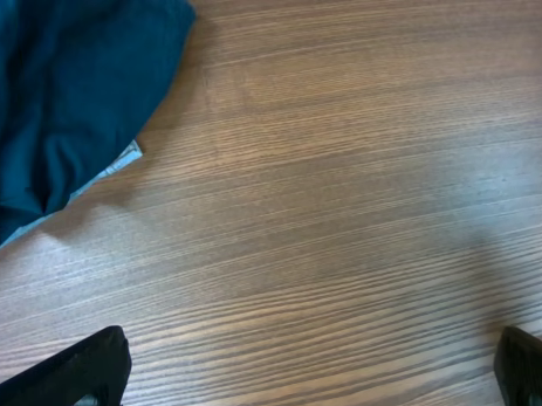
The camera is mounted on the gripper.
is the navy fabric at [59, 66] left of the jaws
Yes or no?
yes
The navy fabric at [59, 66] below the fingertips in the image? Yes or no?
no
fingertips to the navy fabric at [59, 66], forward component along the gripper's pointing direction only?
approximately 20.5 cm
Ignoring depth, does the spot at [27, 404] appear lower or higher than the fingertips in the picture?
lower
